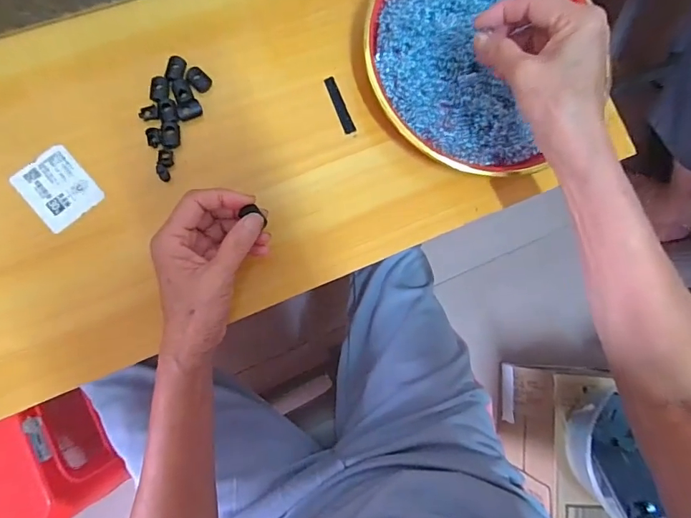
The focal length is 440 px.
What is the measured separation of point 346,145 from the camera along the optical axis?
0.390 metres

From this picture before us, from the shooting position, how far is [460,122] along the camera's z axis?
39.0 cm

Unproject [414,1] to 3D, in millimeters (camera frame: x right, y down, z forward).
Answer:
(59, -223, 386)

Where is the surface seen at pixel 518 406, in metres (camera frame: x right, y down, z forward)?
(0.320, 0.274, 0.840)

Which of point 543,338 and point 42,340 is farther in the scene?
point 543,338

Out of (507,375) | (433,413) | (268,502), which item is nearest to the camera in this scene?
(268,502)

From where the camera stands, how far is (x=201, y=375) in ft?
1.019

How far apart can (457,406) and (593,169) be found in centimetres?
30.3

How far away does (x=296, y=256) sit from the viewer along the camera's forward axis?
1.213ft

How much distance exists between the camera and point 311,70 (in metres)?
0.390

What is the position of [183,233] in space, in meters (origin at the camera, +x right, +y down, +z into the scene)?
(-0.112, -0.018, 0.297)

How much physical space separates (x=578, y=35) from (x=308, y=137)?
8.16 inches

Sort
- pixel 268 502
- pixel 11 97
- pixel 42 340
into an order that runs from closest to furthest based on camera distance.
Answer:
pixel 42 340 → pixel 11 97 → pixel 268 502

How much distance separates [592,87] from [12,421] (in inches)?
27.52

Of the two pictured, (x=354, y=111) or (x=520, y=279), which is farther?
(x=520, y=279)

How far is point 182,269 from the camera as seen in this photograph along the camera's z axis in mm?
293

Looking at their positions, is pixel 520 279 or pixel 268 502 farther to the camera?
pixel 520 279

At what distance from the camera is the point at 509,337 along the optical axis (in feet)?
3.070

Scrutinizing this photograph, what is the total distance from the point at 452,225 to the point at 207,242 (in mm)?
212

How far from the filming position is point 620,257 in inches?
12.38

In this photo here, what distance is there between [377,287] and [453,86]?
0.295 m

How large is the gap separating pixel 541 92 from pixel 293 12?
22.7 cm

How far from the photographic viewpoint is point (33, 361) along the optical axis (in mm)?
318
